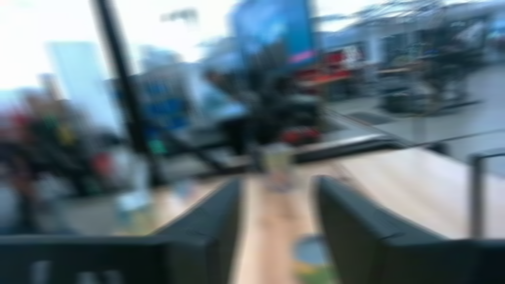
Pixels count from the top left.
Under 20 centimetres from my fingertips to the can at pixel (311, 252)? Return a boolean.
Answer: False
